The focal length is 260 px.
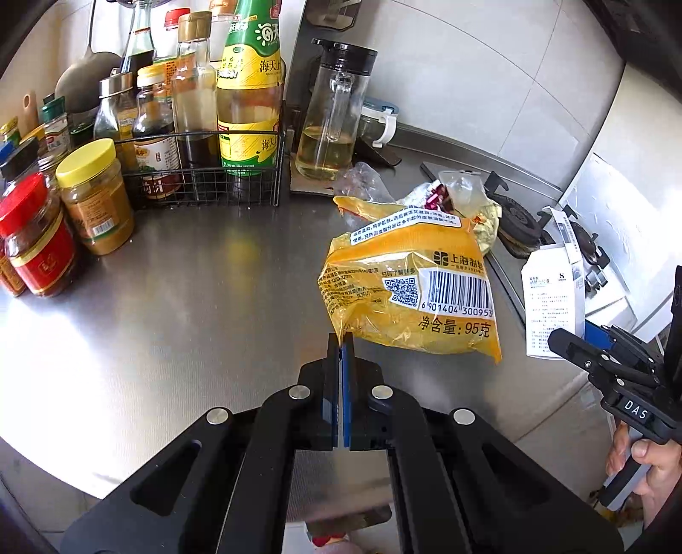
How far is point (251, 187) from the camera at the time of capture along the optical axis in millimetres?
274

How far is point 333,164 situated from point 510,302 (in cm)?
29.9

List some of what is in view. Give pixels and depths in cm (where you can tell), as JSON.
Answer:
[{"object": "counter", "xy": [192, 307], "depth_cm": 19.3}, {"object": "yellow snack bag", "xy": [409, 294], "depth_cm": 10.2}, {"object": "red snack wrapper", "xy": [434, 198], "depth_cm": 21.9}, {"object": "glass oil jug", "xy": [330, 123]}]

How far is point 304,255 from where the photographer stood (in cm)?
25.9

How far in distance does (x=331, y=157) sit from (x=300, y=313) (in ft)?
0.716

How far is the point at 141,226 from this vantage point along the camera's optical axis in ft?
0.759

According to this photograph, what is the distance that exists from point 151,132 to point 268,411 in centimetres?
28.2

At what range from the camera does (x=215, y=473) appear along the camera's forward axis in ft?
0.147

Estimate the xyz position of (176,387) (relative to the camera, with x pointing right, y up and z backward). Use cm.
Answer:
(-11.9, -8.1, -14.9)

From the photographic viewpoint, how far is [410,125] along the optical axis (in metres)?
0.519

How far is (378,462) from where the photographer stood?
14.9cm

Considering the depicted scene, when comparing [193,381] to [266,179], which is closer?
[193,381]

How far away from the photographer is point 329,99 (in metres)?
0.260

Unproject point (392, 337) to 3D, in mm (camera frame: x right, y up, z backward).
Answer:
(22, -26, -106)

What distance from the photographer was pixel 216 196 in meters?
0.269

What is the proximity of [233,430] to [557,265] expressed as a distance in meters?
0.207

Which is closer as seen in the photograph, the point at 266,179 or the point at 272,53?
the point at 272,53

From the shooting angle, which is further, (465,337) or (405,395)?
(465,337)
